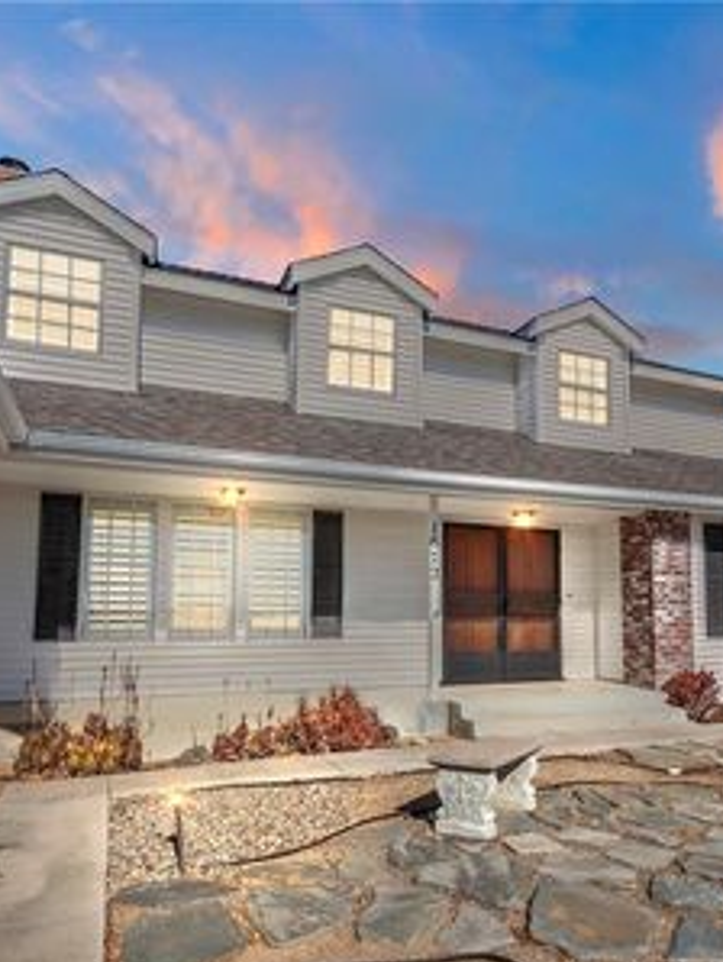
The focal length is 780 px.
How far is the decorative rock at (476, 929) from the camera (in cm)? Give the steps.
Edge pixels: (438, 937), (513, 940)
Physical span ~ 35.8 cm
Apparent span = sqrt((513 - 438)**2 + (940 - 937)**2) = 75 px
Distance from the camera = focal length * physical span / apparent span = 780 * 35.8 / 75 = 372.3 cm
